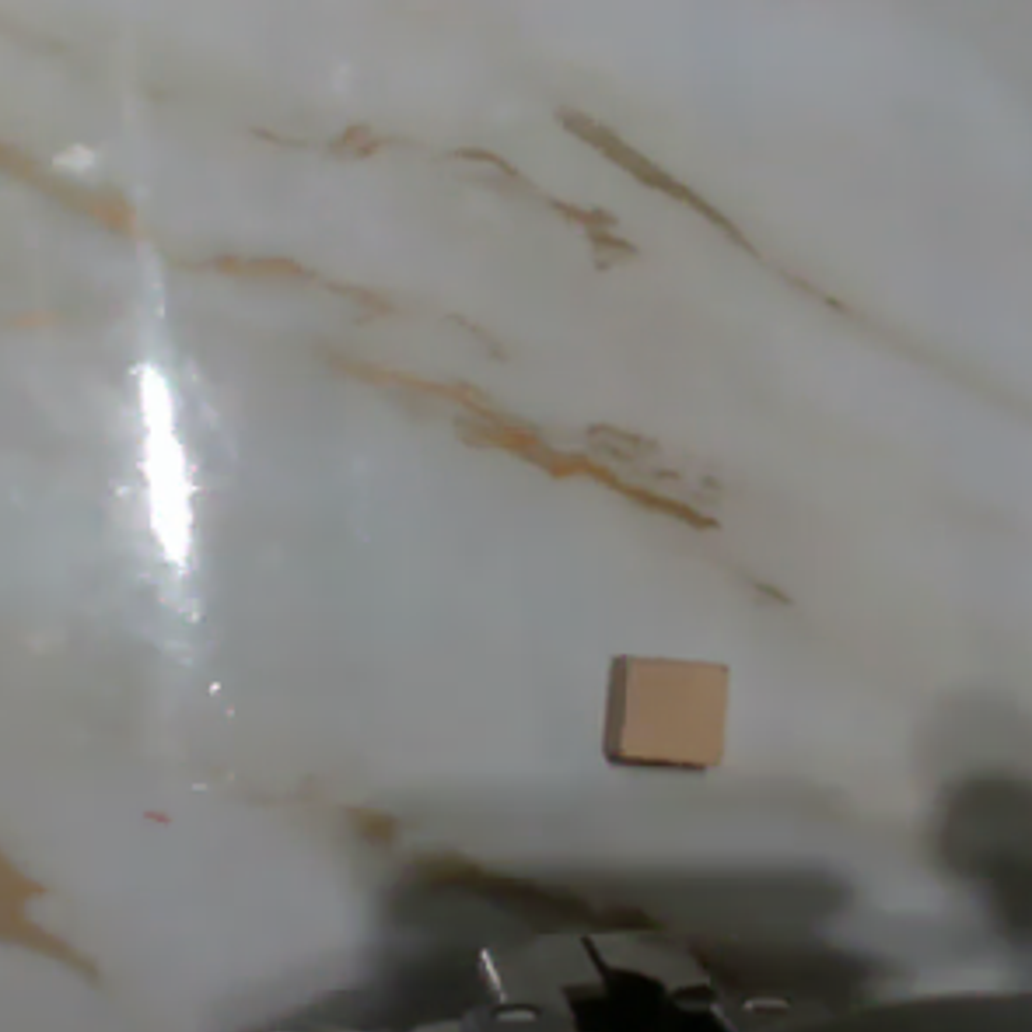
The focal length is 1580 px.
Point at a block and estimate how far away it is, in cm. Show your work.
Position in the image: (666, 694)
Endpoints: (610, 709), (726, 716)
Apparent span = √((726 − 610)² + (716 − 709)²) = 116 px
Actual span ≈ 2.2 cm
Depth = focal length × actual span ÷ apparent span = 1580 × 2.2 ÷ 116 = 30.0 cm
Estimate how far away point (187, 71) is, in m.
0.332
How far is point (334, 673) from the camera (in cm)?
32.8
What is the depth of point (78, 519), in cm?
32.7
